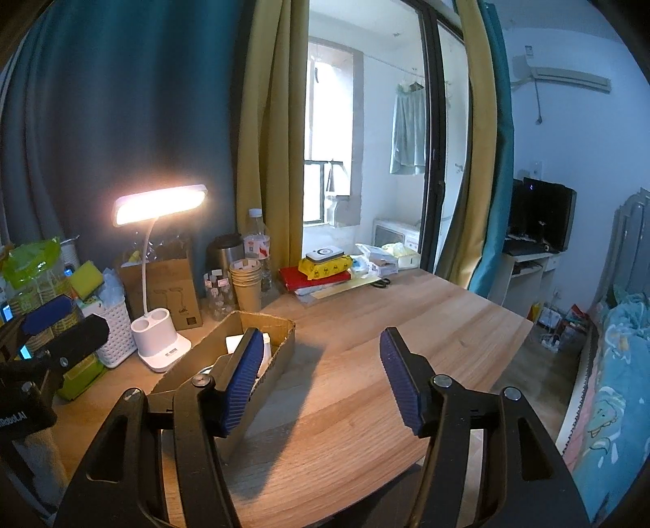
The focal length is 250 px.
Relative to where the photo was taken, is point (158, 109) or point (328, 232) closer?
point (158, 109)

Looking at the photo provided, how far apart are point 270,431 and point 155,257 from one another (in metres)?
0.41

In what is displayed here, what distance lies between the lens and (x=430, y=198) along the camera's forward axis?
1143mm

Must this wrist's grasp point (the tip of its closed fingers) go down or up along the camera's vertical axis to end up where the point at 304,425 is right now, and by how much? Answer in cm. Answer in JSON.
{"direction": "down", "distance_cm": 18.4}

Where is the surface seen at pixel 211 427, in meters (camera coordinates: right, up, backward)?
(-0.034, -0.051, -0.061)

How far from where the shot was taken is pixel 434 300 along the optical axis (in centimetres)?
60.0

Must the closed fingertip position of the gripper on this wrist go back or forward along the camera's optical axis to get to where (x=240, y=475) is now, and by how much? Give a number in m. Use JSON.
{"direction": "forward", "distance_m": 0.084}

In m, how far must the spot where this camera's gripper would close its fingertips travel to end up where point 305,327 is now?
0.40

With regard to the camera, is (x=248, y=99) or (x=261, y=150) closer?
(x=248, y=99)

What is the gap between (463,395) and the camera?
0.07 m

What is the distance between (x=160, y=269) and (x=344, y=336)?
0.39 meters

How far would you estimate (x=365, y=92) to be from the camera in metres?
2.04

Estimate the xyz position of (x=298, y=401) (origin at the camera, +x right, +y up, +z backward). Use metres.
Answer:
(-0.034, -0.204, -0.340)

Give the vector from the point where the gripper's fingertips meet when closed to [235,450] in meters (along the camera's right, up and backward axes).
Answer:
(-0.112, -0.203, -0.118)

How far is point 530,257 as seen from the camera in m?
1.00

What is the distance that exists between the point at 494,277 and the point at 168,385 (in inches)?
49.88

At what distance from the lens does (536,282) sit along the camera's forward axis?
3.807ft

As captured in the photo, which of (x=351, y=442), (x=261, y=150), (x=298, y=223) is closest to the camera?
(x=351, y=442)

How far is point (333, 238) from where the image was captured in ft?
8.35

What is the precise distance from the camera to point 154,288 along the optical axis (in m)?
0.43

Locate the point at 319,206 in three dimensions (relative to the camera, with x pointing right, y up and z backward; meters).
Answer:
(-0.018, 0.608, -2.540)

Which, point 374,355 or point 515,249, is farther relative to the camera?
point 515,249

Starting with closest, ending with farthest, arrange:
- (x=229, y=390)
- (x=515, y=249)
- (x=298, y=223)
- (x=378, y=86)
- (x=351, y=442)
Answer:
1. (x=229, y=390)
2. (x=351, y=442)
3. (x=298, y=223)
4. (x=515, y=249)
5. (x=378, y=86)

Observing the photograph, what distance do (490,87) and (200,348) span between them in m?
1.49

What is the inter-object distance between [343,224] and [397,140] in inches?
40.28

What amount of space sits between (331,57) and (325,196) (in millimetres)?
1489

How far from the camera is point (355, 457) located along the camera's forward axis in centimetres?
24.7
